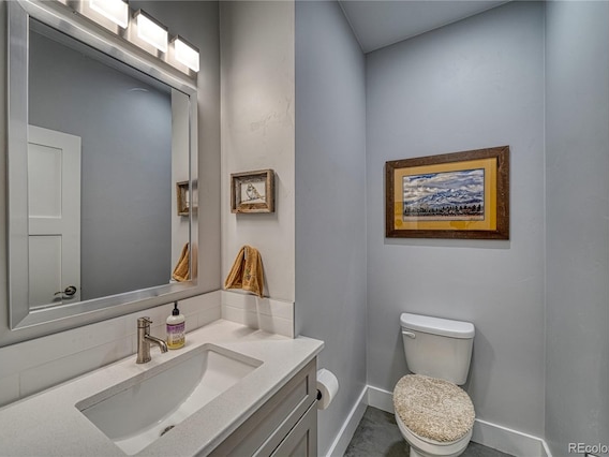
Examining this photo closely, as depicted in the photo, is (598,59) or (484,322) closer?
(598,59)

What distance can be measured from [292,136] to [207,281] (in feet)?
2.64

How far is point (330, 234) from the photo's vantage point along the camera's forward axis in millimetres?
1605

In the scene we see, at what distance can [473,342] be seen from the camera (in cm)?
183

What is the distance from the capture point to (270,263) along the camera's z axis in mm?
1333

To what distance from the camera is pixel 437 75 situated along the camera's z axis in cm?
193

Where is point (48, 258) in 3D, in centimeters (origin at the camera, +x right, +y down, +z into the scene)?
(-83, 10, 91)

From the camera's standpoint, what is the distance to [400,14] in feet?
5.86

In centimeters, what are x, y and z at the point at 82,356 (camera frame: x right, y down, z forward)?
(-75, 43, 95)

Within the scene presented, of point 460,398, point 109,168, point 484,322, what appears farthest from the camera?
point 484,322

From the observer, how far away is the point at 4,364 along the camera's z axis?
0.79 metres

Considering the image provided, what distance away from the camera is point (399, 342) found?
2032 millimetres

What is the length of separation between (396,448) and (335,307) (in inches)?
37.3

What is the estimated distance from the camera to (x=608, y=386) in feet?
3.44

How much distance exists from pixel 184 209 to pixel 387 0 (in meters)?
1.63

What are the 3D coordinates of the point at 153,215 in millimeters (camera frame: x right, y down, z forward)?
(-648, -57, 1218)

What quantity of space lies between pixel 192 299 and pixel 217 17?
4.72 feet

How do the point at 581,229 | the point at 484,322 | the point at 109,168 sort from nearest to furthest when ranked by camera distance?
1. the point at 109,168
2. the point at 581,229
3. the point at 484,322

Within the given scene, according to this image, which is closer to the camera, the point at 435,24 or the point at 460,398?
the point at 460,398

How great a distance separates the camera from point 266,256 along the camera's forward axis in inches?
52.9

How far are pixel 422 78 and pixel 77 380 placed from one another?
93.7 inches

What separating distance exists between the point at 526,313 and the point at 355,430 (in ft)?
4.12

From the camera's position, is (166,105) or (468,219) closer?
(166,105)
